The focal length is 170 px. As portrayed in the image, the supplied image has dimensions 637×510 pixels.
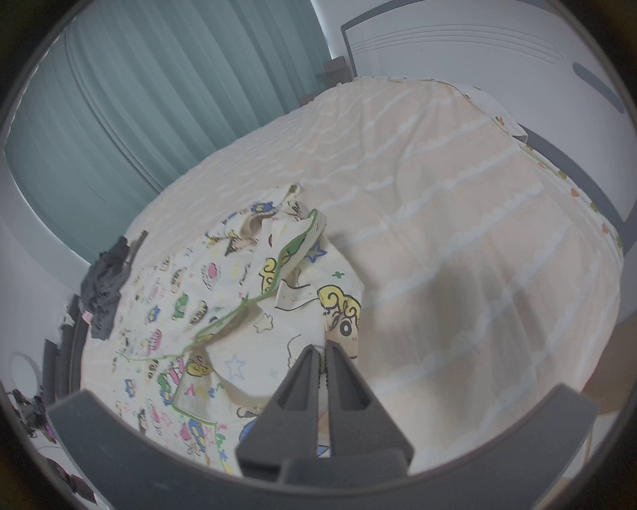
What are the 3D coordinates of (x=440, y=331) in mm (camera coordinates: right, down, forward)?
(104, 65, 120)

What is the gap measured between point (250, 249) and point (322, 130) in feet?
1.253

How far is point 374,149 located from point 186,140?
4.820 feet

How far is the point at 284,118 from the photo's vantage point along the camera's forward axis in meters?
0.782

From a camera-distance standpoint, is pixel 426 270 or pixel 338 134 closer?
pixel 426 270

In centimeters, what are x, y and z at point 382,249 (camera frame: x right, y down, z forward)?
(7.2, -0.6, 18.5)

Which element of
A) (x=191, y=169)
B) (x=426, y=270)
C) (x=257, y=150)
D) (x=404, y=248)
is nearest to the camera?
(x=426, y=270)

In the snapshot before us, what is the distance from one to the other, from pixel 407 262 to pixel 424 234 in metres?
0.038

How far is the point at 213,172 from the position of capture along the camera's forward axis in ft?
1.989

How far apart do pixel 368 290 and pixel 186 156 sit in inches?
64.03

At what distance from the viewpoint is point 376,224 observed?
0.676 ft

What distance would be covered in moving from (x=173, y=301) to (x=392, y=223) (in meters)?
0.364

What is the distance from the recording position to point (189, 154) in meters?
1.035

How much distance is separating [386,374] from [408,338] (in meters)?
0.036

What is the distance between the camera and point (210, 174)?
0.610 meters

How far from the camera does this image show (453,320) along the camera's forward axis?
0.118 m

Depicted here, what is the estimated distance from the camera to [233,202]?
0.359 m

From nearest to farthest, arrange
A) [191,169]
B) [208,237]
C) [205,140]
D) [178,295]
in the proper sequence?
1. [178,295]
2. [208,237]
3. [191,169]
4. [205,140]

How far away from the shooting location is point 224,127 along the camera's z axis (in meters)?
1.015

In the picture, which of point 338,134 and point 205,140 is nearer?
point 338,134

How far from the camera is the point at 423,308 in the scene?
0.137 meters

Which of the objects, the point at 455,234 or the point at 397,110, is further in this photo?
the point at 397,110

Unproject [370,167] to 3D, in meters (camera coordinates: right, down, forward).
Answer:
(0.088, -0.147, 0.264)
